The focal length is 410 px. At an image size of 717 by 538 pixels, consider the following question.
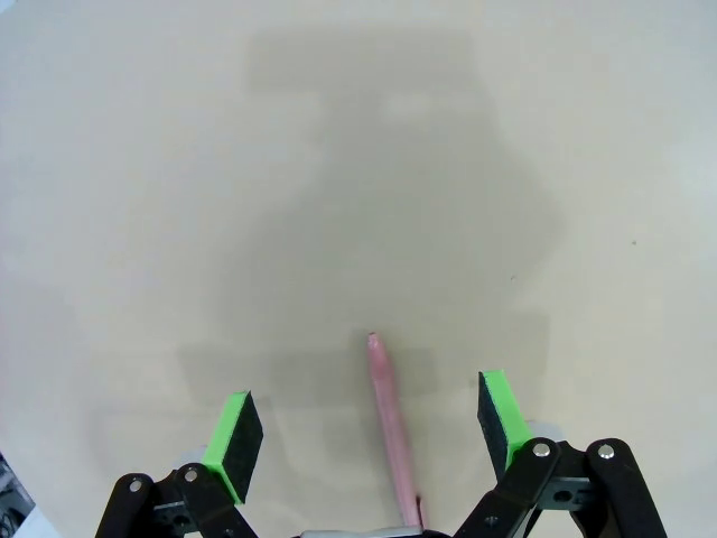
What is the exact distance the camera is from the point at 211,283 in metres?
0.153

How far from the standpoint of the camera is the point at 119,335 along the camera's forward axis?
16.3 cm

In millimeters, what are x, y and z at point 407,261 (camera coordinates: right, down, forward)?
(17, -5, 148)

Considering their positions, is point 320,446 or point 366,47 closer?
point 366,47

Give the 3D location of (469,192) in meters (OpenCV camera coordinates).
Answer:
(0.039, -0.030, 0.139)

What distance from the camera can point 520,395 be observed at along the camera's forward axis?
0.543 feet

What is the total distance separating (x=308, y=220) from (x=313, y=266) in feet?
0.056

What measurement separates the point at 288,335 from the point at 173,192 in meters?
0.072

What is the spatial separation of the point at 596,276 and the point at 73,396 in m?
0.263

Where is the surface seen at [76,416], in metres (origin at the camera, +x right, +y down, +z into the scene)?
(-0.161, 0.079, 0.181)

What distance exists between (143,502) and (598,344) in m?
0.178

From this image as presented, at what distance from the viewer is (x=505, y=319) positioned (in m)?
0.154

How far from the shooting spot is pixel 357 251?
147mm

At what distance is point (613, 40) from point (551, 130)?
0.163 ft

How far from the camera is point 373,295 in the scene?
152mm

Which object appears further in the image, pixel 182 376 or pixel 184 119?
pixel 182 376

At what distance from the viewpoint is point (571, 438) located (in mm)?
174

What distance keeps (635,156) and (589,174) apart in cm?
2.4

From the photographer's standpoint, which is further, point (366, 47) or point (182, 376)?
point (182, 376)

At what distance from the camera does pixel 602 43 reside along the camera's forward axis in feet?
0.387

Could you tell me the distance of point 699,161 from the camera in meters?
0.129
